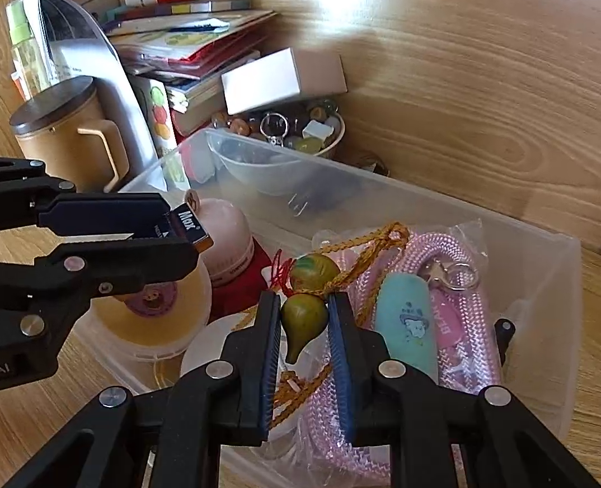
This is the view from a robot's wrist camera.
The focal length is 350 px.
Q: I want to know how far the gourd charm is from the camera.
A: 11 cm
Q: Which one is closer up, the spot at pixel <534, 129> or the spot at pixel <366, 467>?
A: the spot at pixel <366, 467>
